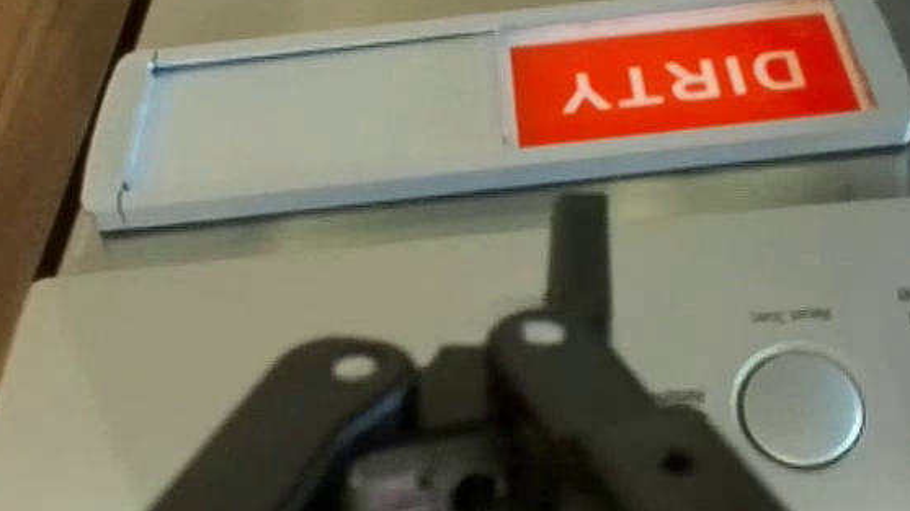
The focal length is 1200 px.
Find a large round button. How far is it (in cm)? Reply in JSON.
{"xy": [801, 407], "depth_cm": 20.5}
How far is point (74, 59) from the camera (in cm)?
31.4
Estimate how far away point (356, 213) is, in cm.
24.9
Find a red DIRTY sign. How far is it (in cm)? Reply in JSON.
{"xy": [690, 80], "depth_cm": 26.7}
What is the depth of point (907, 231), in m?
0.226
